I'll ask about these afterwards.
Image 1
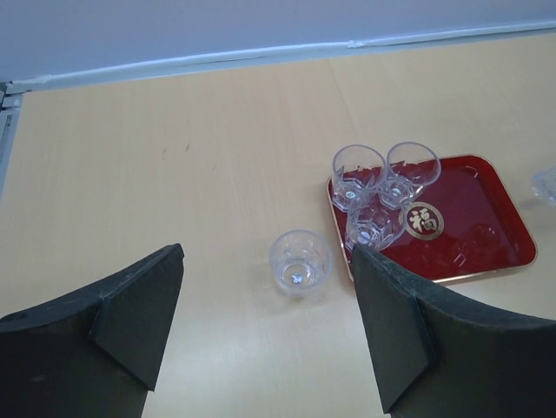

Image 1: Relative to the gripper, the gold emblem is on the right.
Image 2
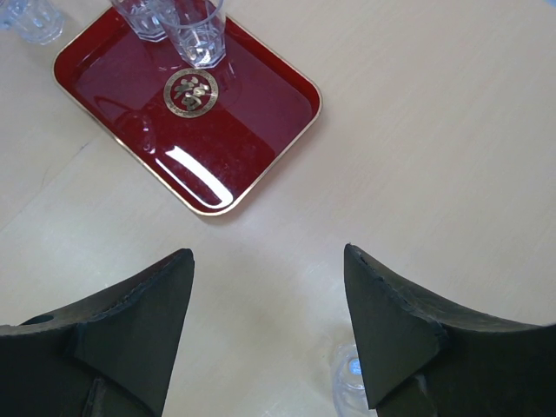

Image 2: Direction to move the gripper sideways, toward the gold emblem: left.
